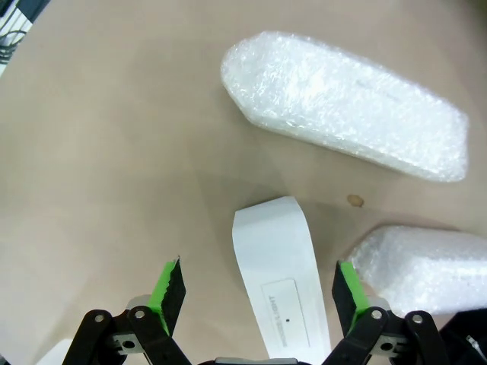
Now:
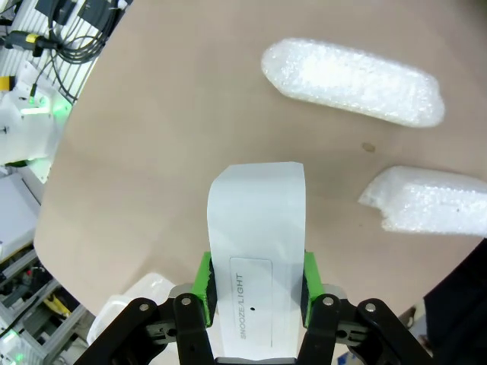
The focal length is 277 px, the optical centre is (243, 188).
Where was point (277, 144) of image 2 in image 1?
[231, 192]
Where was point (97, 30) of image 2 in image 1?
[30, 24]
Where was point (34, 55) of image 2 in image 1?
out of view
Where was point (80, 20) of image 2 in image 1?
[18, 12]
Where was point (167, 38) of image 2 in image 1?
[95, 30]
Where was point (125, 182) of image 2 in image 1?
[31, 223]
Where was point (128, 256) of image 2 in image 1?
[40, 313]
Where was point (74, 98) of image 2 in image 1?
out of view
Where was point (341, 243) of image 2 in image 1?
hidden
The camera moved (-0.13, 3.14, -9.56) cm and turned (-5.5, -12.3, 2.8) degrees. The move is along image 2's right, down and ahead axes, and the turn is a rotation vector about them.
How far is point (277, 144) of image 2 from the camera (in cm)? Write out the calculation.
Same point in image 1: (231, 192)
Lens distortion: small
With the camera's turn undone = (231, 192) rotated by (5.5, 12.3, -2.8) degrees = (291, 164)
Disparity in y = 164 - 144 = 20 px
Pixels from centre = 164 - 188 = -24 px
Depth = (focal length * move down - pixels from centre * move ahead) / disparity = (277 * 3.14 - (-24) * (-9.56)) / 20 = (869.78 - 229.44) / 20 = 640.34 / 20 = 32.0 cm
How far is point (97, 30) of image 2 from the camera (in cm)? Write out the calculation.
Same point in image 1: (30, 24)
Lens distortion: too large to triangulate
Estimated depth ≈ 44.1 cm
